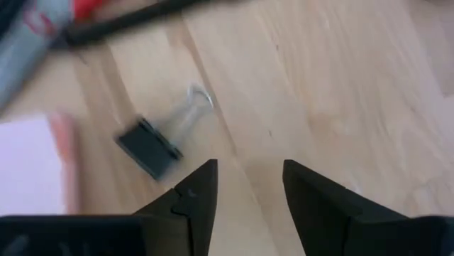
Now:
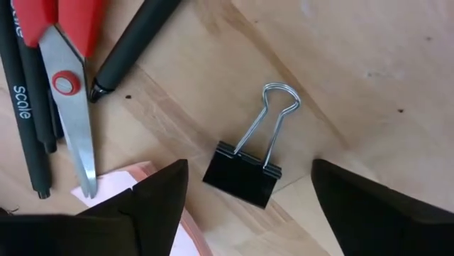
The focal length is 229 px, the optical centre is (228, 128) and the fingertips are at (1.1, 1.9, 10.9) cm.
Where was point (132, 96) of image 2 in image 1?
[87, 62]
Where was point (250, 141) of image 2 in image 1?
[166, 124]
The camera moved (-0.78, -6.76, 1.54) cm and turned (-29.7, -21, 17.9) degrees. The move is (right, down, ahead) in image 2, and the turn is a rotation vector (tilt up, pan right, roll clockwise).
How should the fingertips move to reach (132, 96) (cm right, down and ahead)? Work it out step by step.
Match in image 1: (87, 62)
Lens distortion: small
Corrected for the turn = (87, 62) rotated by (29.7, 21, -17.9) degrees = (131, -30)
Parallax in y = -30 - 96 = -126 px
Pixels from centre = -30 - 128 = -158 px
Depth = (focal length * move down - pixels from centre * move ahead) / parallax = (229 * (-6.76) - (-158) * 1.54) / (-126) = (-1548.04 - (-243.32)) / (-126) = -1304.72 / (-126) = 10.4 cm
Right of the camera = (x - centre x) * depth / focal length = (132 - 228) * 10.4 / 229 = -4.4 cm
Down from the camera = (y - centre y) * depth / focal length = (96 - 128) * 10.4 / 229 = -1.5 cm
Offset = (right, down, depth) - fingertips = (-4.4, -1.5, 10.4) - (1.1, 1.9, 10.9) = (-5.5, -3.4, -0.5) cm
Would closing now pinch that exact spot? no
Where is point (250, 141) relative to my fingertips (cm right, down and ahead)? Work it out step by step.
Match in image 1: (166, 124)
Lens distortion: small
Corrected for the turn = (166, 124) rotated by (29.7, 21, -17.9) degrees = (231, 4)
Parallax in y = 4 - 141 = -137 px
Pixels from centre = 4 - 128 = -124 px
Depth = (focal length * move down - pixels from centre * move ahead) / parallax = (229 * (-6.76) - (-124) * 1.54) / (-137) = (-1548.04 - (-190.96)) / (-137) = -1357.08 / (-137) = 9.9 cm
Right of the camera = (x - centre x) * depth / focal length = (250 - 228) * 9.9 / 229 = 1.0 cm
Down from the camera = (y - centre y) * depth / focal length = (141 - 128) * 9.9 / 229 = 0.6 cm
Offset = (right, down, depth) - fingertips = (1.0, 0.6, 9.9) - (1.1, 1.9, 10.9) = (-0.1, -1.3, -1.0) cm
Would closing now pinch that exact spot? maybe
